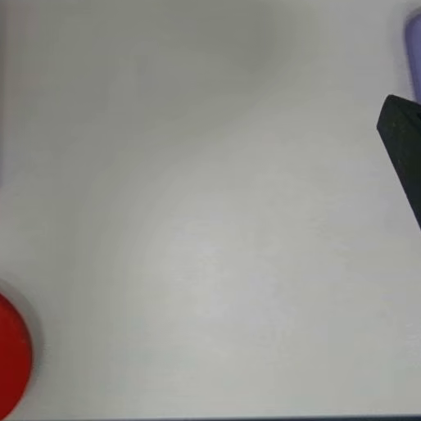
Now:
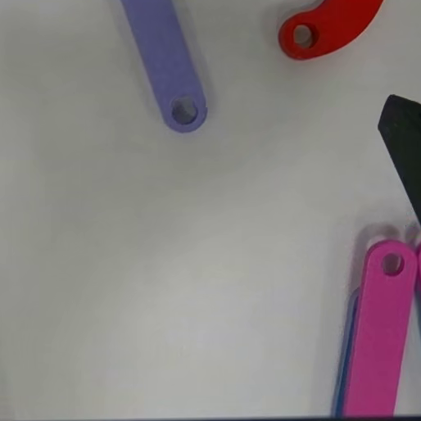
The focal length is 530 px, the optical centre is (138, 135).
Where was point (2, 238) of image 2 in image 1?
[268, 303]
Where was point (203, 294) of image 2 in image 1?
out of view
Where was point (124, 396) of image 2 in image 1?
out of view
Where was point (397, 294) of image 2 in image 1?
out of view
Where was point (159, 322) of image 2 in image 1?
[399, 384]
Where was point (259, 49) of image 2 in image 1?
out of view
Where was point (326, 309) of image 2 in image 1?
out of view
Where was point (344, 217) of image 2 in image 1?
out of view
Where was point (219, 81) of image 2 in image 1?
out of view
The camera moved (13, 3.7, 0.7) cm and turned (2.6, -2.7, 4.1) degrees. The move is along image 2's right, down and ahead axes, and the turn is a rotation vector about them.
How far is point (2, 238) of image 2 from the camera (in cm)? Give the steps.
Same point in image 1: (268, 303)
Lens distortion: small
Without the rotation = (268, 303) rotated by (-2.6, 2.7, -4.1) degrees = (310, 321)
Shift in x = 310 - 2 = 308 px
Pixels from centre = 310 - 138 = 172 px
Depth = (focal length * move right - pixels from centre * move ahead) / shift = (530 * 13 - 172 * 0.7) / 308 = (6890 - 120.4) / 308 = 6769.6 / 308 = 22.0 cm
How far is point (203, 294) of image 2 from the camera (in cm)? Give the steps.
Same point in image 1: out of view, so can't triangulate
Estimated depth ≈ 21.9 cm
